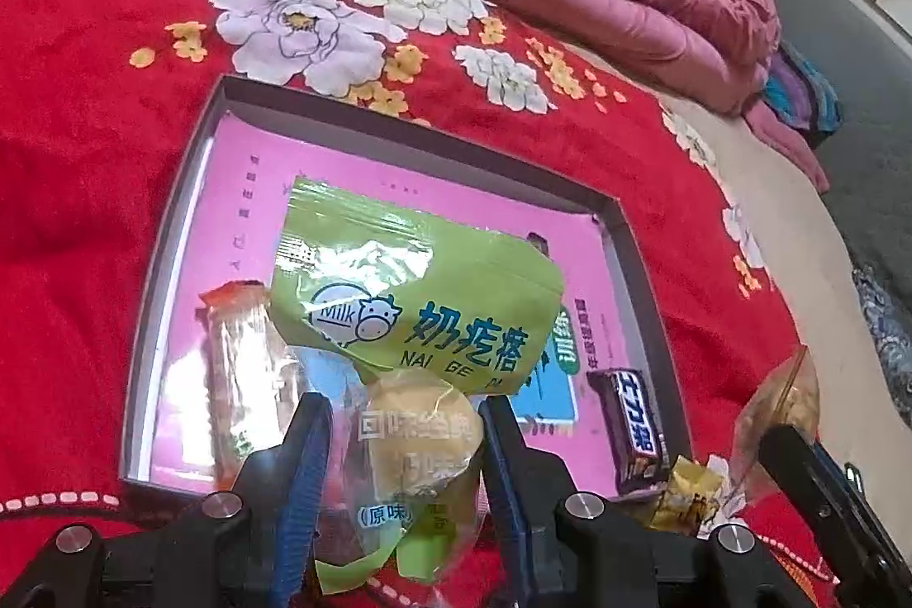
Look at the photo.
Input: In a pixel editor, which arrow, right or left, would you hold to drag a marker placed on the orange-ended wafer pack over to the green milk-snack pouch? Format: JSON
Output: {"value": "right"}
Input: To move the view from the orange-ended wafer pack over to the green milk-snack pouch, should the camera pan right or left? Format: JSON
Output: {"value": "right"}
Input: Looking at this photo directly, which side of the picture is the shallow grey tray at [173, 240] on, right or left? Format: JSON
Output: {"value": "left"}
